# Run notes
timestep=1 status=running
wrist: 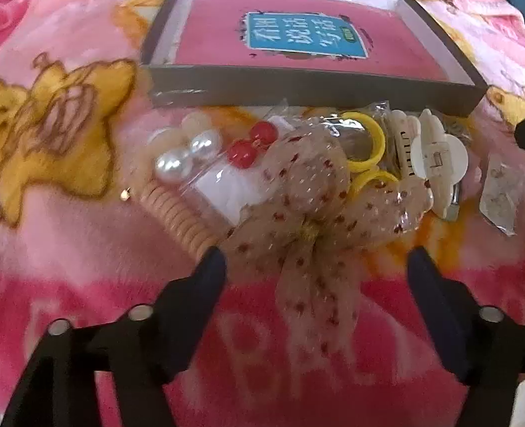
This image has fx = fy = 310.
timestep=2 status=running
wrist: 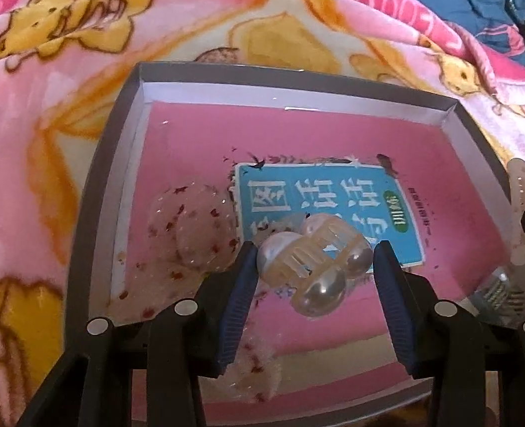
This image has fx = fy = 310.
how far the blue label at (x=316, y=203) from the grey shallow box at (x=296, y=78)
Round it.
Approx. 4 inches
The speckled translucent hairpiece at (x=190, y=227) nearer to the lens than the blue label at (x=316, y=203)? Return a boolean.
True
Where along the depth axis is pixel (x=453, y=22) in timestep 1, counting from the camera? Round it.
Approx. 14 inches
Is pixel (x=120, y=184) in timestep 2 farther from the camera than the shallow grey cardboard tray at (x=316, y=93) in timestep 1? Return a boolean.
False
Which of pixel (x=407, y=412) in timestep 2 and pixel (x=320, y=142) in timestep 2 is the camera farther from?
Pixel (x=320, y=142) in timestep 2
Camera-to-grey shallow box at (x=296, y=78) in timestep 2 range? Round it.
Approx. 9 inches
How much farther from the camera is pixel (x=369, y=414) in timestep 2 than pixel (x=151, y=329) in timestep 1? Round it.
1 inch
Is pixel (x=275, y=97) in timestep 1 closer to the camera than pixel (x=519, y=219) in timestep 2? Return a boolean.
False
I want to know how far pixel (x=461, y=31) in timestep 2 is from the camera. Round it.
Approx. 14 inches
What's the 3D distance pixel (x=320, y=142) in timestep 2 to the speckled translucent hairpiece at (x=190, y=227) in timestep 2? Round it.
Approx. 5 inches
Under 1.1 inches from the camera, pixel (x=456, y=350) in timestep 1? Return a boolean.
False
